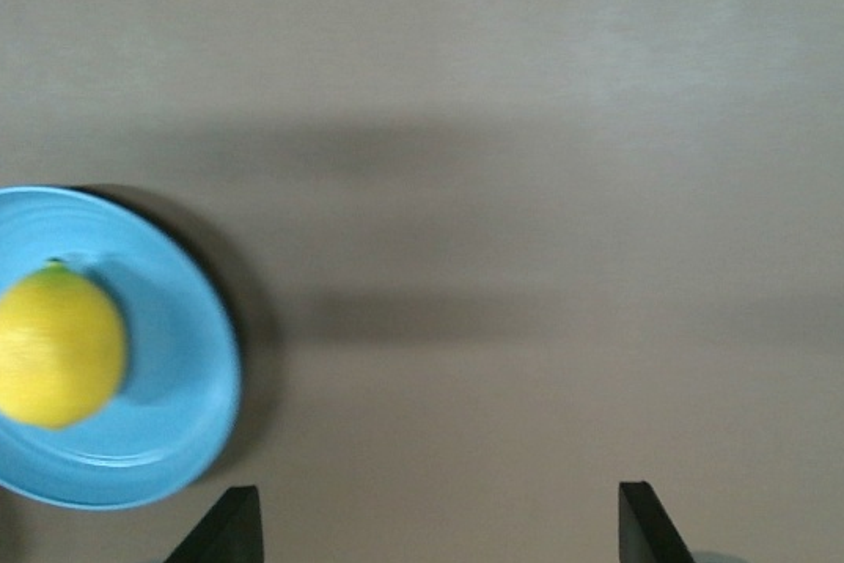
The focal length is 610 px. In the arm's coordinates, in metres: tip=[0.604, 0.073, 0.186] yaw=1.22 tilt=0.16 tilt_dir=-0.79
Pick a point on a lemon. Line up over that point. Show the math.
Lemon: at (54, 354)
Spot straight below the gripper: (481, 289)
Gap right in the picture ≈ -0.214 m
Gap up in the picture ≈ -0.018 m
Picture right, in the arm's axes = (cos(yaw), sin(yaw)) = (cos(1.22), sin(1.22)) = (0.344, 0.939)
Picture up, in the arm's axes = (-sin(yaw), cos(yaw)) = (-0.939, 0.344)
Move = gap right × picture right + gap up × picture up = -0.214 × (0.344, 0.939) + (-0.018) × (-0.939, 0.344) = (-0.057, -0.207) m
Target = tip + move = (0.604, 0.073) + (-0.057, -0.207) = (0.547, -0.134) m
Distance to move = √((-0.057)² + (-0.207)²) = 0.215 m
Lined up already (within 0.02 m)? 0.215 ≥ 0.02, so no
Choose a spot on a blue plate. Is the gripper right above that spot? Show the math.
Blue plate: at (161, 431)
Spot straight below the gripper: (481, 289)
Gap right in the picture ≈ -0.197 m
Gap up in the picture ≈ -0.089 m
Picture right, in the arm's axes = (cos(yaw), sin(yaw)) = (cos(1.22), sin(1.22)) = (0.344, 0.939)
Picture up, in the arm's axes = (-sin(yaw), cos(yaw)) = (-0.939, 0.344)
Move = gap right × picture right + gap up × picture up = -0.197 × (0.344, 0.939) + (-0.089) × (-0.939, 0.344) = (0.016, -0.216) m
Target = tip + move = (0.604, 0.073) + (0.016, -0.216) = (0.620, -0.143) m
Distance to move = √(0.016² + (-0.216)²) = 0.217 m
Lined up (within 0.02 m)? 0.217 ≥ 0.02, so no
